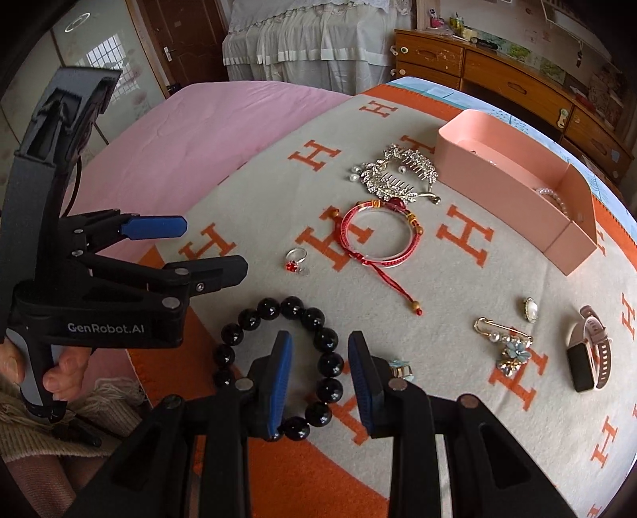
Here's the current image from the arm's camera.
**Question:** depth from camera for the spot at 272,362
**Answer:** It's roughly 0.095 m from the lens.

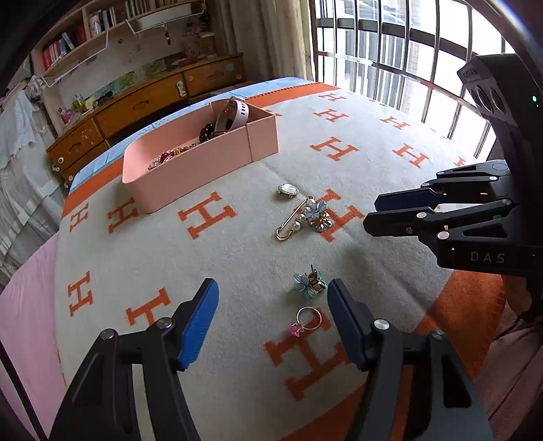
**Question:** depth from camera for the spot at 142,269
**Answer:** It's roughly 0.162 m from the lens.

